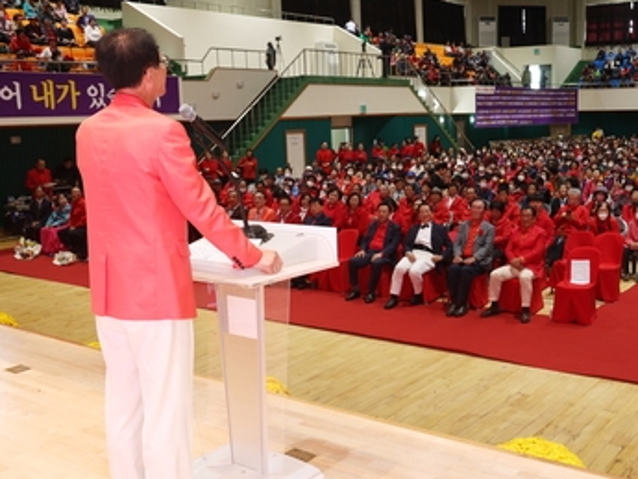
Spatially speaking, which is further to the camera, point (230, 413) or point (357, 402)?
point (357, 402)

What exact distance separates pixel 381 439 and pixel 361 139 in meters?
18.7

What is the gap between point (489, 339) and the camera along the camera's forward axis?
660 cm

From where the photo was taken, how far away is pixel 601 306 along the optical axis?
7525 millimetres

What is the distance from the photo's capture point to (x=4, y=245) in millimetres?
13620

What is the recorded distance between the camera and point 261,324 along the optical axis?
274 centimetres

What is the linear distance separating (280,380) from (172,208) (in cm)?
96

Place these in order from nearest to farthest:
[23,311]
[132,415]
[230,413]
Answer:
[132,415]
[230,413]
[23,311]

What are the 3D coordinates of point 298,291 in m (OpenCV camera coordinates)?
(-0.23, 0.62, 8.99)

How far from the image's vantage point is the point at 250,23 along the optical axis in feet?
68.6

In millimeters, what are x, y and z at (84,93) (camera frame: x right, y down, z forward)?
(-4177, -2616, 13944)

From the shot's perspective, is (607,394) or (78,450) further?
(607,394)

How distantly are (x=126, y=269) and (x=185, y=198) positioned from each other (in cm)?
30

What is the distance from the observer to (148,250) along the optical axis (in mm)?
2439

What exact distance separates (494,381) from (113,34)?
13.3 ft

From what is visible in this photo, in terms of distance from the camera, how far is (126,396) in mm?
2554

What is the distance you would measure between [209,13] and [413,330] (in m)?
15.1

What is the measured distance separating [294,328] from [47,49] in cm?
994

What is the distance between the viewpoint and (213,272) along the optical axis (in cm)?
267

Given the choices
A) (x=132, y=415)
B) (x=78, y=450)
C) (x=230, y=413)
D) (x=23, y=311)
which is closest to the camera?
(x=132, y=415)

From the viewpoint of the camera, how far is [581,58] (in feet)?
101

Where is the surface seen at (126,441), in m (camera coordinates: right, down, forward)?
(-0.64, 0.68, 2.59)

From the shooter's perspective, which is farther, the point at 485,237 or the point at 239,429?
the point at 485,237
